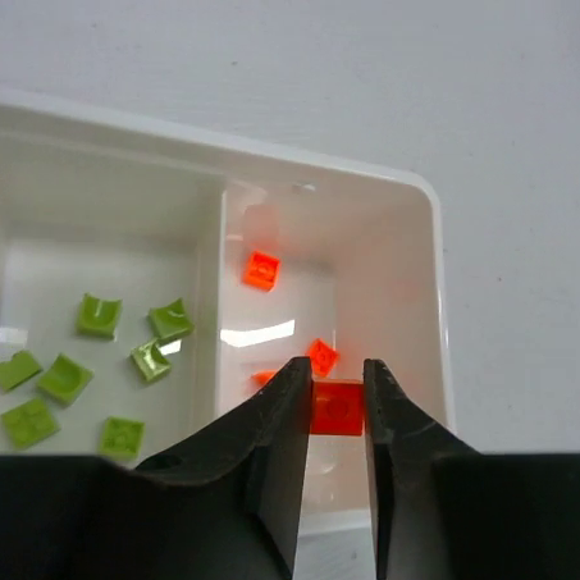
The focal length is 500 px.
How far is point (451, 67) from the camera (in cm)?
38.1
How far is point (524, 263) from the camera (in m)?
0.367
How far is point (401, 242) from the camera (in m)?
0.236
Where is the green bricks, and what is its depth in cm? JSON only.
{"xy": [99, 314], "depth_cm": 22.7}
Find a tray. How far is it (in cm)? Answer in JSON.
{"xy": [426, 211], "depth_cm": 22.1}
